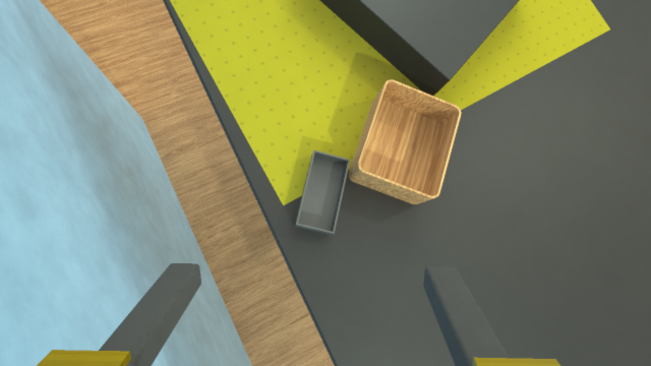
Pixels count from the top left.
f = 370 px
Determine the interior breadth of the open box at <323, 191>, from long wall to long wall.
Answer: 1.5 in
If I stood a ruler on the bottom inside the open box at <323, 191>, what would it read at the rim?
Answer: 0.8 in
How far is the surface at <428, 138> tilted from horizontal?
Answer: 0°
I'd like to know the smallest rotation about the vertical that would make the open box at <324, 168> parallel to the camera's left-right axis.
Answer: 77°
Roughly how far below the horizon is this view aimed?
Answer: 75°
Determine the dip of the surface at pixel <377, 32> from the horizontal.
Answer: 90°
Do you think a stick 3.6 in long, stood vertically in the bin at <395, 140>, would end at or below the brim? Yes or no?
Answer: No
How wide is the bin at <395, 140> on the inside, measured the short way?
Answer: 3.5 in
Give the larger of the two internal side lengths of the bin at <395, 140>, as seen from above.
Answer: 4.3 in
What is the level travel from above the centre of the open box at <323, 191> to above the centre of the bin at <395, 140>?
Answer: 4.3 in
